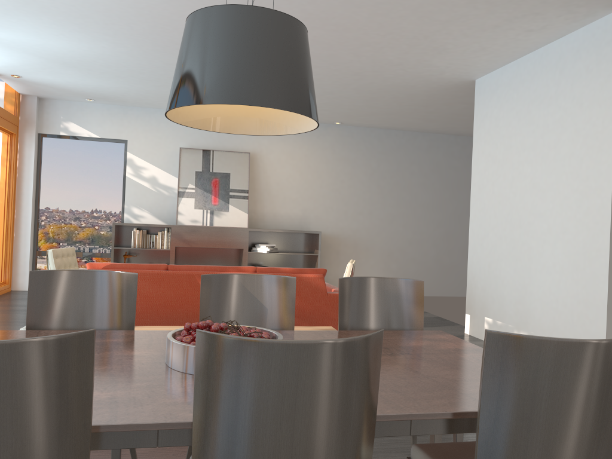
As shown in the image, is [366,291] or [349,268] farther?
[349,268]

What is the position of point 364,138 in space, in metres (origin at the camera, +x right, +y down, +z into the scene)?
(1.10, -1.61, 9.93)

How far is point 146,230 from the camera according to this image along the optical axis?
8.54 metres

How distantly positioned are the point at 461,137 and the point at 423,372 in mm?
9108

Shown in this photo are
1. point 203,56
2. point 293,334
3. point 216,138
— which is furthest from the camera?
point 216,138

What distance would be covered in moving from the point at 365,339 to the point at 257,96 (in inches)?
34.3

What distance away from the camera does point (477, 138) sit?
6495 millimetres

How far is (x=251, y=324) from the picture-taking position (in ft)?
8.90

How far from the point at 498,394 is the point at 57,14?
207 inches

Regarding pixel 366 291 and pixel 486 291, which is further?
pixel 486 291

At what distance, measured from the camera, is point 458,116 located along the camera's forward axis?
28.5 ft

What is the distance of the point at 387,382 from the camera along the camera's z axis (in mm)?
1777

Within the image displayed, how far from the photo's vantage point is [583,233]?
4690 mm

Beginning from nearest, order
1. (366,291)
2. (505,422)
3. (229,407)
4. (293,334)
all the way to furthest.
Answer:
(229,407) → (505,422) → (293,334) → (366,291)

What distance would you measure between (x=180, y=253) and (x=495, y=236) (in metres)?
4.90

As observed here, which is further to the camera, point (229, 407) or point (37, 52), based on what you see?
point (37, 52)

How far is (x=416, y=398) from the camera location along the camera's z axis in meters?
1.62

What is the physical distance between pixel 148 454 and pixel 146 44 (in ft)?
14.7

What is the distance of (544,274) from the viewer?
16.9 feet

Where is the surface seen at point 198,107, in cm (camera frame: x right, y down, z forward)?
(-44, -48, 214)

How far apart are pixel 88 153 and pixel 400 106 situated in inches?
206

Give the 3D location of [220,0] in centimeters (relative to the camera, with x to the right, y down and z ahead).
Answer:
(-74, -194, 459)

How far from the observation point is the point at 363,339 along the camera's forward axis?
126 cm
